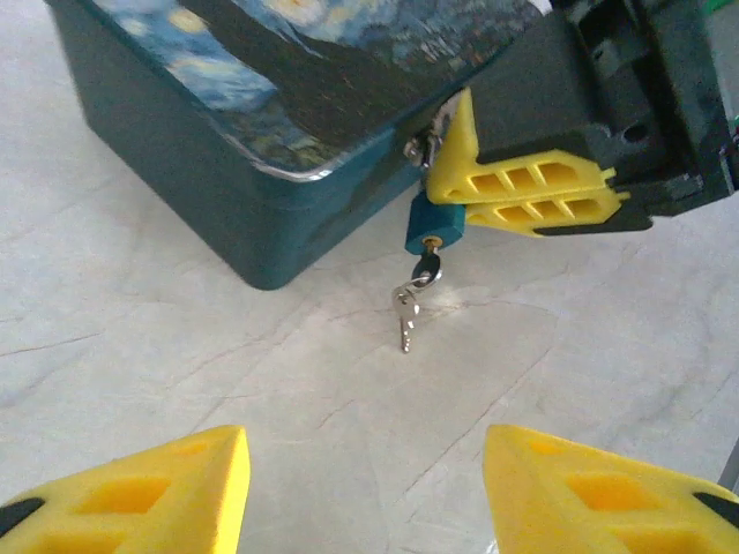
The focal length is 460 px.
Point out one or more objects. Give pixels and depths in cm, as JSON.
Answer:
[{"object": "dark-blue swirl-painted rectangular tin", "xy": [208, 139], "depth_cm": 12.8}, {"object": "tiny light-blue padlock", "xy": [434, 219], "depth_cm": 16.7}]

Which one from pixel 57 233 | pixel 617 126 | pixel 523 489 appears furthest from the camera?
pixel 57 233

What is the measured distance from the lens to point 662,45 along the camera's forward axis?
0.307ft

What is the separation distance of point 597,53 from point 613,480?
0.119m

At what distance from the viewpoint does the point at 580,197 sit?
13.9 cm

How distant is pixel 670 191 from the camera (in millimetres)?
125

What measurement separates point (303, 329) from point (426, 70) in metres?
0.108

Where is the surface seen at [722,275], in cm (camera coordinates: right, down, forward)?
(22.1, -0.2, 27.5)

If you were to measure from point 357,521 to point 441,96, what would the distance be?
15.1 cm

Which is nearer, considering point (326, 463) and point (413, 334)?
point (326, 463)

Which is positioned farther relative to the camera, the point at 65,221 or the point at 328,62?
the point at 65,221

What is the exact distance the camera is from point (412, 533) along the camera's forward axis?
0.518 feet

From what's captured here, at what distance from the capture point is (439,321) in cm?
20.3

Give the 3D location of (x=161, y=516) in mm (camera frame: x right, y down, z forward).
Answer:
(-27, 32, 60)

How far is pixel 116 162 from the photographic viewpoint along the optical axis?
0.642 feet

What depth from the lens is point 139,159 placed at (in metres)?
0.175

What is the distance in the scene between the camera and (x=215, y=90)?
0.426ft

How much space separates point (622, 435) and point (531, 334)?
0.192 ft
